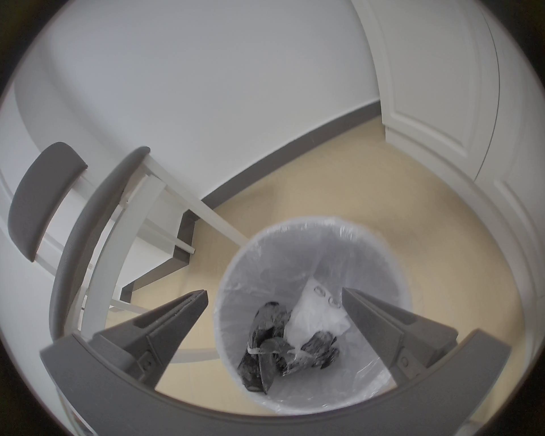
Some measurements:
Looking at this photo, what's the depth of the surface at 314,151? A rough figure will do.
666 millimeters

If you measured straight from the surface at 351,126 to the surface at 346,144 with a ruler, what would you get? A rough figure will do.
151 millimeters

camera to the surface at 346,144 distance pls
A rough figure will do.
591 millimeters

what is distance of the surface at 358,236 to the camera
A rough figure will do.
152 millimeters

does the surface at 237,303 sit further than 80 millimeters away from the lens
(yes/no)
Yes

